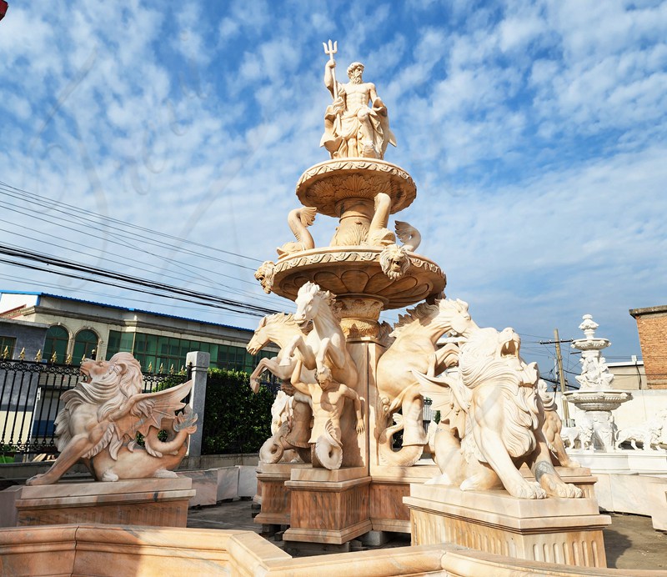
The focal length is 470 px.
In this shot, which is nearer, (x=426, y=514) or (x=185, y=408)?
(x=426, y=514)

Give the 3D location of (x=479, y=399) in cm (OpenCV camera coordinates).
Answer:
(107, 81, 347)

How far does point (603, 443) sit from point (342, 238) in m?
7.92

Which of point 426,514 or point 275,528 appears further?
point 275,528

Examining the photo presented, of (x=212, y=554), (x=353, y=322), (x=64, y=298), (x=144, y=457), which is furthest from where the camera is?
(x=64, y=298)

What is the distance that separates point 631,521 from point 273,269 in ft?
18.2

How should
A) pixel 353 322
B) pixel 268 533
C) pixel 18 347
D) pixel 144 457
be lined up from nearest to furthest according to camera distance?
pixel 144 457 < pixel 268 533 < pixel 353 322 < pixel 18 347

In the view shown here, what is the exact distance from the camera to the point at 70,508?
3.94 meters

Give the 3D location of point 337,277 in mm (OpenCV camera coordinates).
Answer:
(46, -139, 5883)

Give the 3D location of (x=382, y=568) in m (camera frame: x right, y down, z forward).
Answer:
(0.22, 1.29, 2.19)

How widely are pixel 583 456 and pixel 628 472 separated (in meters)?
0.75

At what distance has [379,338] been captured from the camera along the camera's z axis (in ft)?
21.3

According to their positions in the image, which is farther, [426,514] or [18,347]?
[18,347]

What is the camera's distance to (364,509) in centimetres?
521

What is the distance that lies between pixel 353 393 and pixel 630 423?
16018mm

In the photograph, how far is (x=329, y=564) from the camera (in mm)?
2139

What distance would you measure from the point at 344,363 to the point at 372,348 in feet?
2.74

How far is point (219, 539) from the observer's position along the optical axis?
2604 millimetres

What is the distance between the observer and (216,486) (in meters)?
7.09

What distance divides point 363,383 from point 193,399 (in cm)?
538

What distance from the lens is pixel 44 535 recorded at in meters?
2.81

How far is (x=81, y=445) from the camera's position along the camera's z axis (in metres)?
4.07

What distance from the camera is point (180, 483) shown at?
14.5 feet
